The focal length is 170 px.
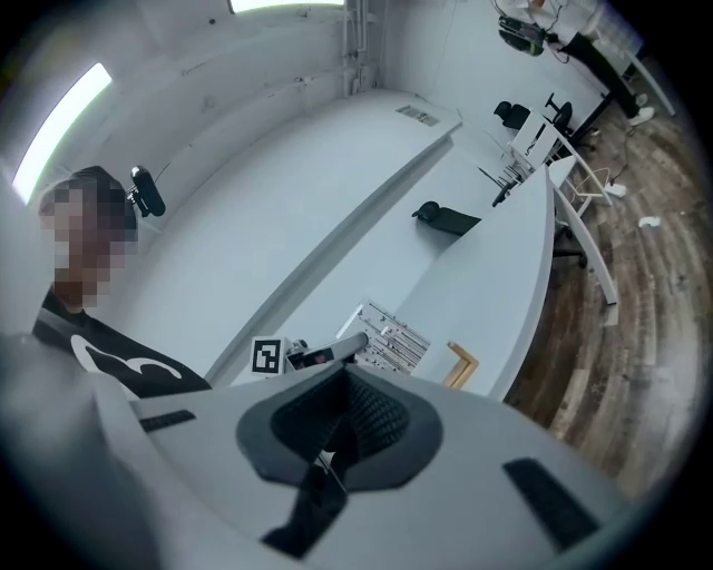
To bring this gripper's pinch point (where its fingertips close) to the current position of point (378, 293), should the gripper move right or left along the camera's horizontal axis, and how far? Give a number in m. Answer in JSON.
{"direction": "right", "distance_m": 0.170}

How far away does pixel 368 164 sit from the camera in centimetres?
125.2

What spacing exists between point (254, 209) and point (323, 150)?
0.823 meters

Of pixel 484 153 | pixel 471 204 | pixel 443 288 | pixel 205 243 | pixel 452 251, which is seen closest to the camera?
pixel 443 288

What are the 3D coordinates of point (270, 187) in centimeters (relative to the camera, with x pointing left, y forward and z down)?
(70.5, 120.8, -81.1)

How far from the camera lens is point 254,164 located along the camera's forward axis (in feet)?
4.189

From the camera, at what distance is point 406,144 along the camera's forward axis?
1321 millimetres

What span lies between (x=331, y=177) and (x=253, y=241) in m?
0.785

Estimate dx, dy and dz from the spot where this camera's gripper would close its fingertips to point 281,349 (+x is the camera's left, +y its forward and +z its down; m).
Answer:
(0.098, 0.115, 0.039)

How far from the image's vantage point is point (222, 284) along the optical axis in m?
1.036

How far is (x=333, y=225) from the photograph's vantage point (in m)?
1.127

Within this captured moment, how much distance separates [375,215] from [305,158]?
83.7 cm

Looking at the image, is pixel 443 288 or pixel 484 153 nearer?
pixel 443 288

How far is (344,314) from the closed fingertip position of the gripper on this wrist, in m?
1.037

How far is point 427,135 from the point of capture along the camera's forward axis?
1.370 metres

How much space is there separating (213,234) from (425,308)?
1.611 m

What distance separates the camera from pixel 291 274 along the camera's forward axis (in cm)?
107.1

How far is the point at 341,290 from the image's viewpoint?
1.170 meters

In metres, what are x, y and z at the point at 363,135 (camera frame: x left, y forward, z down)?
(-0.090, 1.348, -1.483)

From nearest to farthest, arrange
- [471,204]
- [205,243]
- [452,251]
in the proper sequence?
[452,251]
[205,243]
[471,204]

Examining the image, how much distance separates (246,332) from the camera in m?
1.041

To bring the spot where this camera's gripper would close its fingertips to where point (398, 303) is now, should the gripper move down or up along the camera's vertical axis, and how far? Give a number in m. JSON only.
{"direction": "down", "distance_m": 0.078}

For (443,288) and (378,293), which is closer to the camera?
(443,288)

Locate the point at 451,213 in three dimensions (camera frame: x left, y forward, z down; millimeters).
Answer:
(-791, 1204, -583)

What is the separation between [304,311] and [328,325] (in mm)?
193

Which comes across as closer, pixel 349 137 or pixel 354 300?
pixel 354 300

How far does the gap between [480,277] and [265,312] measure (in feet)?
4.012
